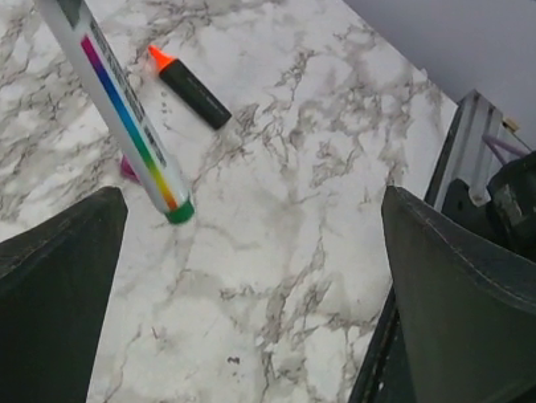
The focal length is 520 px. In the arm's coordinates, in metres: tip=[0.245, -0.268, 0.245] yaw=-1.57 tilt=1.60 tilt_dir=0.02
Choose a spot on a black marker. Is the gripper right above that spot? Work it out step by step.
Black marker: pixel (174, 73)
Spot straight below the gripper: (66, 398)
Error right in the picture ~ 0.020 m
Error up in the picture ~ 0.268 m
Picture right, in the arm's axes = (cos(yaw), sin(yaw)) = (cos(-1.57), sin(-1.57)) = (0.001, -1.000)
Picture up, in the arm's axes = (-sin(yaw), cos(yaw)) = (1.000, 0.001)
Move = error right * picture right + error up * picture up = 0.020 * (0.001, -1.000) + 0.268 * (1.000, 0.001) = (0.268, -0.020) m
Goal = tip + move = (0.245, -0.268) + (0.268, -0.020) = (0.513, -0.288) m
Length of the move = sqrt(0.268**2 + (-0.020)**2) = 0.269 m
Lined up (within 0.02 m)? 0.269 >= 0.02, so no
